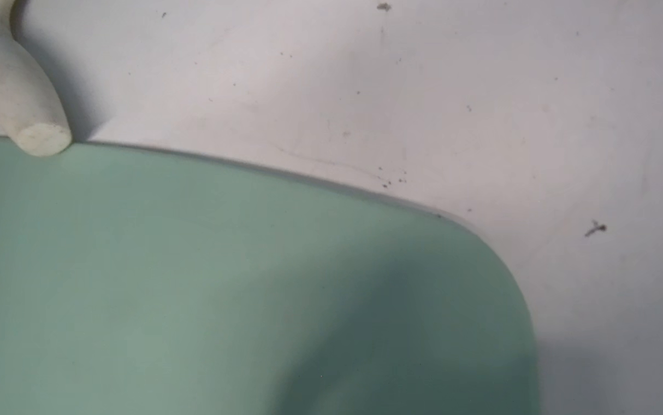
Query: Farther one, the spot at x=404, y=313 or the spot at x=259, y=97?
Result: spot at x=259, y=97
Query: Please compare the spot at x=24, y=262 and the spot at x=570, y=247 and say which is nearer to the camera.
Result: spot at x=570, y=247
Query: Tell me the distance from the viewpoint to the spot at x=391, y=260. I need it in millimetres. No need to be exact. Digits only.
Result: 114
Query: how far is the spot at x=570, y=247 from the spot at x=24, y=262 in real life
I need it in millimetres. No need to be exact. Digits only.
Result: 212
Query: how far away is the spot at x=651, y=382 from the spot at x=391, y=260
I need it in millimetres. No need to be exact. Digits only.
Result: 76
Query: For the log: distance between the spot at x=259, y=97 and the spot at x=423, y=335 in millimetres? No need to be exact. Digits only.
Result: 108
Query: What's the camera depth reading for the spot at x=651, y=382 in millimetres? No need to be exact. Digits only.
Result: 84
